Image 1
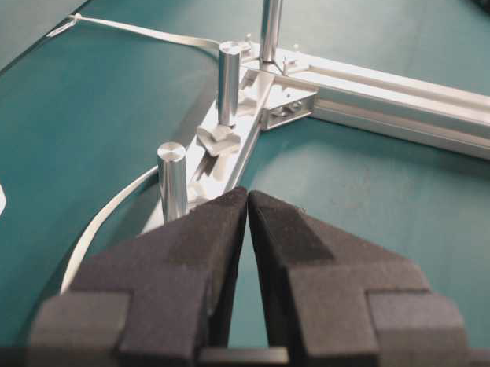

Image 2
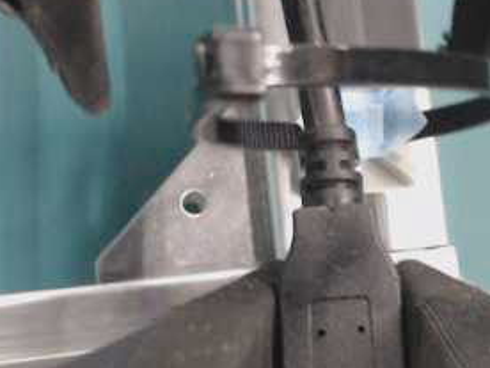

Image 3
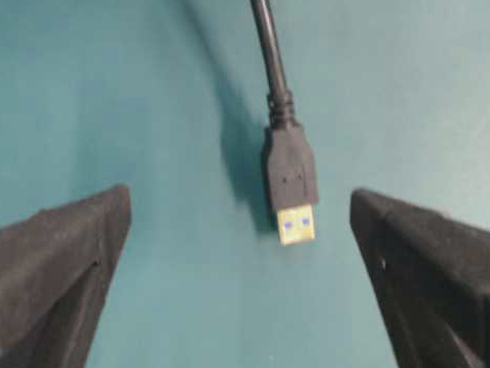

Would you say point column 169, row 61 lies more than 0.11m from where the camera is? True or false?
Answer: True.
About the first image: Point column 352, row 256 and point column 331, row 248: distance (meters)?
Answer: Approximately 0.006m.
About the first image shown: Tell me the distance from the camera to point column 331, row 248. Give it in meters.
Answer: Approximately 0.102m.
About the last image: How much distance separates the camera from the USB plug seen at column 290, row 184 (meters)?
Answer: Approximately 0.212m.
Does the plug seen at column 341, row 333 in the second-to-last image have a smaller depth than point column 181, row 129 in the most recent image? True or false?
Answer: True.
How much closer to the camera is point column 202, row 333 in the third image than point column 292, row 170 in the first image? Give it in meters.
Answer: 0.099m.
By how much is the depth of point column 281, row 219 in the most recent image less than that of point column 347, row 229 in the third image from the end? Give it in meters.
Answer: 0.079m.
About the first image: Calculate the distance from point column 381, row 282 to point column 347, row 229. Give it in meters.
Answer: Approximately 0.211m.
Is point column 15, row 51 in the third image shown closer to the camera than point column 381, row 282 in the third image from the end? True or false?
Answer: False.
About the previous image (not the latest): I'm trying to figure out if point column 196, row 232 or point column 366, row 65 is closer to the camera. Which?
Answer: Point column 366, row 65.
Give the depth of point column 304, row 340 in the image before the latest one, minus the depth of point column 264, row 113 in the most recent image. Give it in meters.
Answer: -0.099m.
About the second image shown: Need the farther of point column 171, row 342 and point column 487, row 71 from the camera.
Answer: Point column 487, row 71.
